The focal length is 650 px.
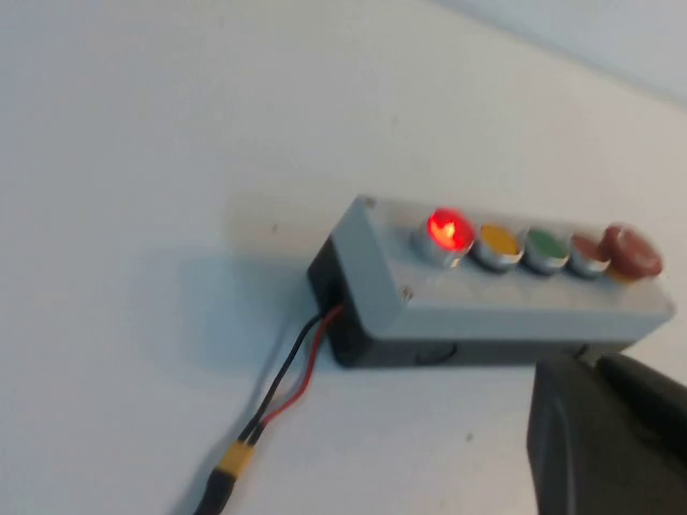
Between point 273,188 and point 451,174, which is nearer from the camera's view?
point 273,188

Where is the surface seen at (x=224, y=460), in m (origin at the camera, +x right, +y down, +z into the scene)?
(-0.052, 0.085, 0.282)

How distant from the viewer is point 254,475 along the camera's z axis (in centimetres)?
28.9

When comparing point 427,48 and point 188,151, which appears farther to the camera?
point 427,48

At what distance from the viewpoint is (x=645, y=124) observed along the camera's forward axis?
0.725m

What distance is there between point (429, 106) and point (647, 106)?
1.133 feet

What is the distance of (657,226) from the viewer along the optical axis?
580mm

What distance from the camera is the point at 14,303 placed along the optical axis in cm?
29.2

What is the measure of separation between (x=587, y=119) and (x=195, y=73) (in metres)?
0.411

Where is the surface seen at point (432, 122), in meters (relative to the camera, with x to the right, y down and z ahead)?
(0.072, -0.118, 0.546)

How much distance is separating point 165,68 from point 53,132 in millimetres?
109

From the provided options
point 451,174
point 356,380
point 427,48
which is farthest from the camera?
point 427,48

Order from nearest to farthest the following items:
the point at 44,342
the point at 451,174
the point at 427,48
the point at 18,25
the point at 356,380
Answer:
the point at 44,342
the point at 356,380
the point at 18,25
the point at 451,174
the point at 427,48

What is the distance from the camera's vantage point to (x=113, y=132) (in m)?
0.387

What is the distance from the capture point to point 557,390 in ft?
0.335

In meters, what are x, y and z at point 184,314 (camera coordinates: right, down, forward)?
(-0.080, 0.025, 0.323)

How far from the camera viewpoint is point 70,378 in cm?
28.1

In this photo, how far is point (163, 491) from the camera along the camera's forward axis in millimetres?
268

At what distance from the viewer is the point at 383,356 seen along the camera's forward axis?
33.7 cm

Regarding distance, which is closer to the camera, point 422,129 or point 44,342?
point 44,342

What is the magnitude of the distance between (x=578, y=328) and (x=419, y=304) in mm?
116

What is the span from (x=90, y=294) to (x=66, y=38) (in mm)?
210

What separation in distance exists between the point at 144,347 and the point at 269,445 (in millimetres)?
74
